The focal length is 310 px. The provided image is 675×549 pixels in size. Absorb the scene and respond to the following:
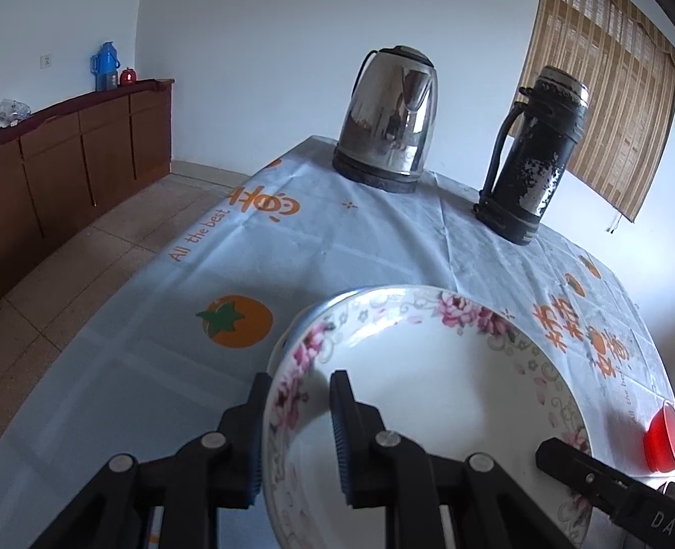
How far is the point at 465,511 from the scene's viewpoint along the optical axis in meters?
0.055

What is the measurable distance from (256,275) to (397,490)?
233mm

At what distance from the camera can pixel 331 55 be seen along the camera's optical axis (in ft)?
4.737

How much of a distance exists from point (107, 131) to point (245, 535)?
2053mm

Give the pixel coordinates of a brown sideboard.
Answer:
(33, 170)

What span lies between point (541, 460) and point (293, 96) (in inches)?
77.48

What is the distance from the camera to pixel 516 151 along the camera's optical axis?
0.439 meters

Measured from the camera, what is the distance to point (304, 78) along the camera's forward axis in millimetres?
1565

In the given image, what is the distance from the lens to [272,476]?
0.074 meters

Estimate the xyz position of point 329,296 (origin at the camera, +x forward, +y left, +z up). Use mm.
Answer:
(271, 7, -19)

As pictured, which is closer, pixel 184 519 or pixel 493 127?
pixel 184 519

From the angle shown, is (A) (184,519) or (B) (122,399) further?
(B) (122,399)

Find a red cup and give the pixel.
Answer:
(663, 438)

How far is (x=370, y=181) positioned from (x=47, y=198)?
1.702 metres

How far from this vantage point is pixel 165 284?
0.233m

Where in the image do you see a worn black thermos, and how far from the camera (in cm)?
[534, 160], 41.5 cm

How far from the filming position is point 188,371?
0.181 m

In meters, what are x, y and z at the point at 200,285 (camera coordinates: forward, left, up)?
(0.243, 0.114, -0.008)

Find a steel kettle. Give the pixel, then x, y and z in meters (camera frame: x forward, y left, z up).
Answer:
(387, 124), at (0.450, -0.084, 0.239)

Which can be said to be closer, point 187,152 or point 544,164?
point 544,164

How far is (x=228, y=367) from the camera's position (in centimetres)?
19.2
